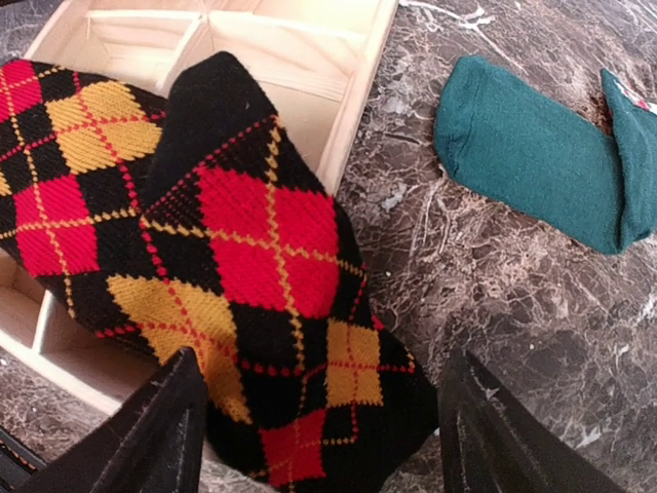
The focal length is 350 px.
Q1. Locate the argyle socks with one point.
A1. (246, 247)

